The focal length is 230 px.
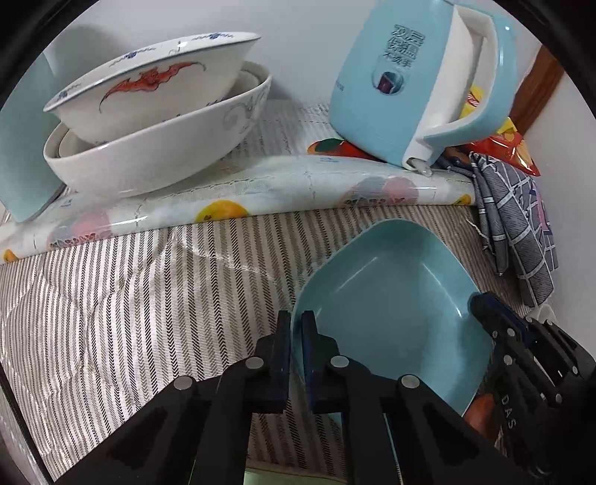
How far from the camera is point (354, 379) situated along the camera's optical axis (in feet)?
0.22

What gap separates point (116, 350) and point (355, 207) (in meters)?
0.21

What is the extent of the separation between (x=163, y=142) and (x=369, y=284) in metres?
0.15

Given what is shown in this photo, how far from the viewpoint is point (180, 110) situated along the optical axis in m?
0.10

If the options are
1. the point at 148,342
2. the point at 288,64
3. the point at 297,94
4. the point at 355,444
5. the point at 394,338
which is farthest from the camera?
the point at 297,94

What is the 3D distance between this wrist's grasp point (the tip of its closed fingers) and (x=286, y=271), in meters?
0.03

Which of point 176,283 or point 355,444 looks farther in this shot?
point 176,283

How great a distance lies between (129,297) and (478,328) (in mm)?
254

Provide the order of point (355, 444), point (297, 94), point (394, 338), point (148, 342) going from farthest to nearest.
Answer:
point (297, 94) → point (394, 338) → point (148, 342) → point (355, 444)

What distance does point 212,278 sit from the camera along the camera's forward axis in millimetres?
140

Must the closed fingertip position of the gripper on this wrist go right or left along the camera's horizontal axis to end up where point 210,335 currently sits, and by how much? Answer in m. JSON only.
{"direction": "left", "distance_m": 0.050}

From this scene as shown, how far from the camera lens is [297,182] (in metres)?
0.15

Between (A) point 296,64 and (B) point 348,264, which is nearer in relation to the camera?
(B) point 348,264

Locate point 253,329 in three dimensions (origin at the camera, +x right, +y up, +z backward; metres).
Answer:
(-0.024, -0.042, -0.131)

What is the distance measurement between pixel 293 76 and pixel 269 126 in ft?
0.33

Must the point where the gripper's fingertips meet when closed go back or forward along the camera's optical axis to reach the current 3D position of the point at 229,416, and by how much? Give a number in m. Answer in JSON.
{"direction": "back", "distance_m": 0.078}

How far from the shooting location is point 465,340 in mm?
134

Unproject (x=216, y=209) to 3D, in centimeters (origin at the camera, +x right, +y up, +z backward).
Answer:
(-5.1, 3.2, -14.2)

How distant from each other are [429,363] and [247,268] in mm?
148

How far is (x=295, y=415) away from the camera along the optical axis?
0.11 meters

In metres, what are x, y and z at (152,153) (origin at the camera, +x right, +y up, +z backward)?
(-0.074, 0.055, -0.094)

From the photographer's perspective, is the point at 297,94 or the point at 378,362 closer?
the point at 378,362

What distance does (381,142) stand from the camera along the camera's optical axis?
0.19 m

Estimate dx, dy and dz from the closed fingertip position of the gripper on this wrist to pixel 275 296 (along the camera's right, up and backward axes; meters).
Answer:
(-0.011, 0.011, -0.012)

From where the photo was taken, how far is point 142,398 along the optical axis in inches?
3.87

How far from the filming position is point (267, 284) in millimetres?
145

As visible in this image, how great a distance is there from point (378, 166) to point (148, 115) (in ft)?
0.58
